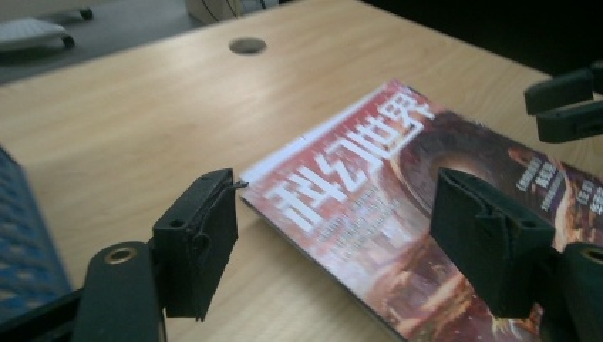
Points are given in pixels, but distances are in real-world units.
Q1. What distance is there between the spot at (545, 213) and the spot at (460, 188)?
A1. Approximately 0.166 m.

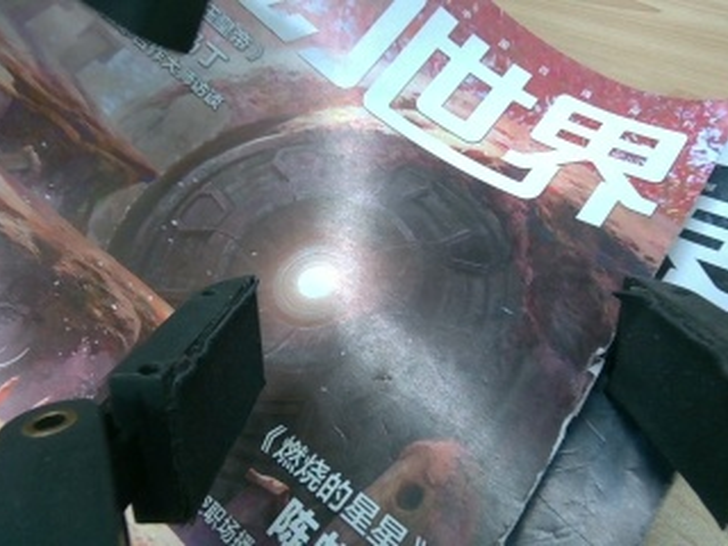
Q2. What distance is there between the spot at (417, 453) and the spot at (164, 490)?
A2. Approximately 0.041 m.

